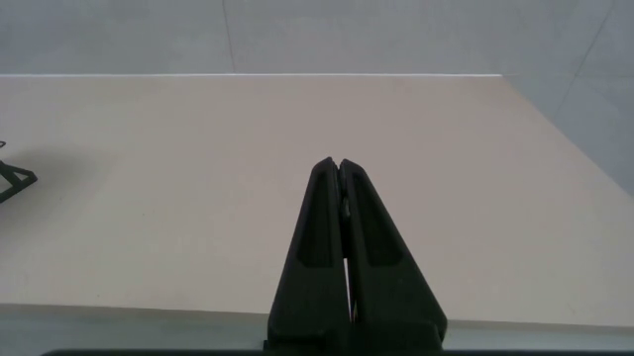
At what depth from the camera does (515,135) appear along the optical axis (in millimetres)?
547

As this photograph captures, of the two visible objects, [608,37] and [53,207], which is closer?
[53,207]

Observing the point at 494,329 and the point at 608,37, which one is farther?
the point at 608,37

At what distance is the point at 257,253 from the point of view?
0.371 metres

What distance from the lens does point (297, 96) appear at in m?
0.646

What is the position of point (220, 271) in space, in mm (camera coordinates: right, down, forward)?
(-103, 102, 354)

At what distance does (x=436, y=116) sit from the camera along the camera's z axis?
1.949 feet

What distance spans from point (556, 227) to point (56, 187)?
2.199ft

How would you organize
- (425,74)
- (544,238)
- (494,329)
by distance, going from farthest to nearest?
1. (425,74)
2. (544,238)
3. (494,329)

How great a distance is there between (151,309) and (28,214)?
0.245 m

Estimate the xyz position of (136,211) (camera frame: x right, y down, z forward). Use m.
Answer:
(-0.232, 0.042, 0.420)

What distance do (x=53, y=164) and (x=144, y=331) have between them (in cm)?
33.6

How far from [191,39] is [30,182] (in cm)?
40.7

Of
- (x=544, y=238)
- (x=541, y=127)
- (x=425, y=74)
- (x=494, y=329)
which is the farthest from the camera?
(x=425, y=74)

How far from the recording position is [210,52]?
70.7cm

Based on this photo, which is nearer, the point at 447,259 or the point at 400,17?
the point at 447,259

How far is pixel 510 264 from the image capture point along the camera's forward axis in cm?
35.9

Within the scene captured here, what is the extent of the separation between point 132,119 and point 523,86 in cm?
84.4

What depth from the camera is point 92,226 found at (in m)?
0.402

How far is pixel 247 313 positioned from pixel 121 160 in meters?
0.334

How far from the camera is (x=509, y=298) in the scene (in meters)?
0.329

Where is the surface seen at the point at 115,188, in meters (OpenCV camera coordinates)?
(-0.279, 0.014, 0.453)

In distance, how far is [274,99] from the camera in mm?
636
